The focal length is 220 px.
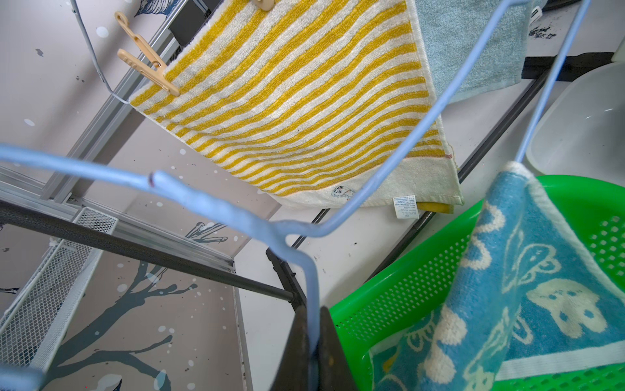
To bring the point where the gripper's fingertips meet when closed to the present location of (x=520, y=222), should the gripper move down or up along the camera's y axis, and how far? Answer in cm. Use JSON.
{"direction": "up", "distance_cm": 3.3}

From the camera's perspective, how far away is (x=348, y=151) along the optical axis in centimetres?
29.5

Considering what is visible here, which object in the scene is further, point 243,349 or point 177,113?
point 243,349

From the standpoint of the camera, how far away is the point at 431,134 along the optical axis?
247 mm

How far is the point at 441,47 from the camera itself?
1.065 ft

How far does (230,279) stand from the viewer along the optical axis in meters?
0.34

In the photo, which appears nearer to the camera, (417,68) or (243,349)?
(417,68)

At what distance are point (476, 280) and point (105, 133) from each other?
57.8cm

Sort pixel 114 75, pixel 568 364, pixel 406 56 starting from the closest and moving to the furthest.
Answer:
pixel 406 56 → pixel 568 364 → pixel 114 75

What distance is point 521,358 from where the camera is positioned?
9.21 inches

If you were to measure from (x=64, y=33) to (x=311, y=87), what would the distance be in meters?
0.46

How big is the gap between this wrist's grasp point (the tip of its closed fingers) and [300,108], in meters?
0.20

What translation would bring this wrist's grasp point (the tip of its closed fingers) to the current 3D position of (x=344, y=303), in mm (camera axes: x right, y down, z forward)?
(43, 88, 194)

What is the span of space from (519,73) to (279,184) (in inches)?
15.18

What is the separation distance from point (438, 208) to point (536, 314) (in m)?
0.15

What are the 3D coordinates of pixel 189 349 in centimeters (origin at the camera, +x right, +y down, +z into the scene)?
(-25.9, 31.6, 46.9)

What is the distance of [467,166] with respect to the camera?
0.36m

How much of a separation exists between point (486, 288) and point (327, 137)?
0.20 m

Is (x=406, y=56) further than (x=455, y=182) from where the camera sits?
No

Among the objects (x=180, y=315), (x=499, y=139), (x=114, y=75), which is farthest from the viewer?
(x=180, y=315)

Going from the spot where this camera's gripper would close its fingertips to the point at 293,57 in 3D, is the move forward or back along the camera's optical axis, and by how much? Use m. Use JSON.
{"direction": "forward", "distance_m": 0.104}

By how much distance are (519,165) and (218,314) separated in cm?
66.7

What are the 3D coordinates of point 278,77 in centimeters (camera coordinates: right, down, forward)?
(-3.2, -10.3, 21.4)

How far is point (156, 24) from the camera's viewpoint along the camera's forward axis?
1.336 feet

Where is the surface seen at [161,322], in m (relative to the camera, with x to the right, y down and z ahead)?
(-0.316, 0.260, 0.465)

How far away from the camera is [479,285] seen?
0.12m

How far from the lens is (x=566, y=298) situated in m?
0.21
